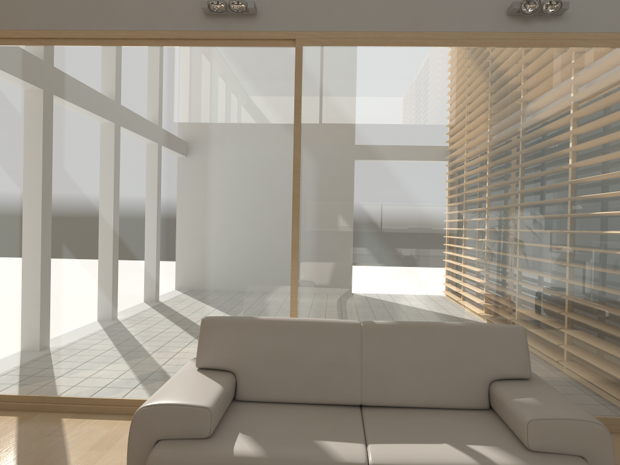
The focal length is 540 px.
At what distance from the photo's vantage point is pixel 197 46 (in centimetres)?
376

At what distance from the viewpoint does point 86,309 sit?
3.82m

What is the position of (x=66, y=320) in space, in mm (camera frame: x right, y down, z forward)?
(-1739, 629, 3831)

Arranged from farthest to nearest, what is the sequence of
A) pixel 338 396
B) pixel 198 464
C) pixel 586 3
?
pixel 586 3 > pixel 338 396 > pixel 198 464

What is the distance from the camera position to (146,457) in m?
2.33

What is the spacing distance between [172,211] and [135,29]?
130cm

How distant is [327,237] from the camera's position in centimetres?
371

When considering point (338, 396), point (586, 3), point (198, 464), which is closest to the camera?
point (198, 464)

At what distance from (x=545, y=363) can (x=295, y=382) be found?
189cm

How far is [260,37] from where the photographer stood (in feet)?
12.2

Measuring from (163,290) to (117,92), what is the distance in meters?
1.44

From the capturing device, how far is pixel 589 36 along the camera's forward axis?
3.62 m

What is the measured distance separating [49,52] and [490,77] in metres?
3.09

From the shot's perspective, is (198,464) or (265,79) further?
(265,79)

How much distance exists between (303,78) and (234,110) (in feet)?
1.75

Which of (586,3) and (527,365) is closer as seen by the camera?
(527,365)

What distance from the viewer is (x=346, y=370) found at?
9.22 ft

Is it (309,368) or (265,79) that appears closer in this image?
(309,368)

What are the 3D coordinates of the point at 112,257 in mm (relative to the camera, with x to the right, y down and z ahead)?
(-1398, 174, 3810)

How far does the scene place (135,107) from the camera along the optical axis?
379 centimetres

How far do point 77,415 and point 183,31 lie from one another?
110 inches

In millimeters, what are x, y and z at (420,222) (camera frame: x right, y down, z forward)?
(759, -69, 3686)

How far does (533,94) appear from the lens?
3.64m
